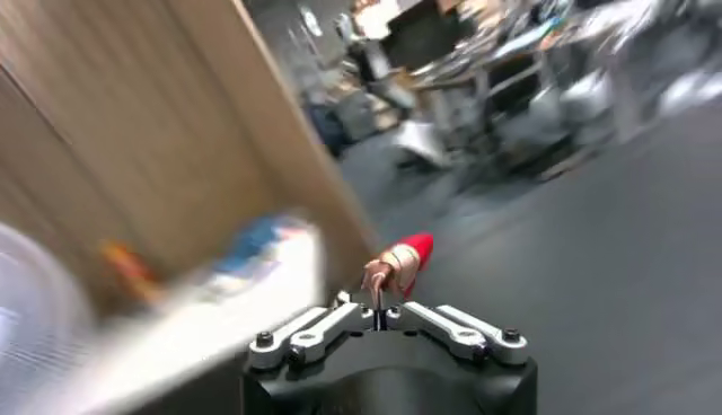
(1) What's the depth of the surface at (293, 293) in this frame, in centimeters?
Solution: About 73.2 centimetres
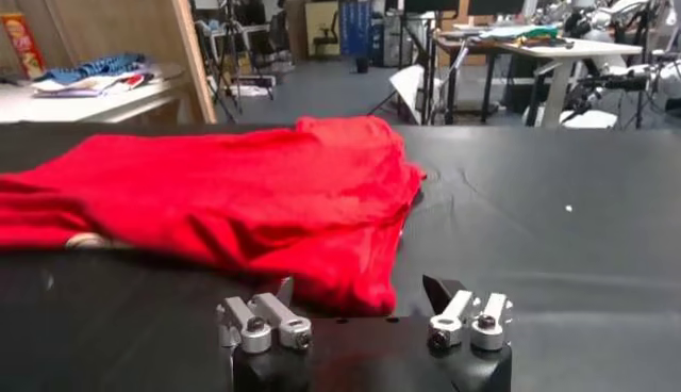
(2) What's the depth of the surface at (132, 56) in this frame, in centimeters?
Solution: About 108.2 centimetres
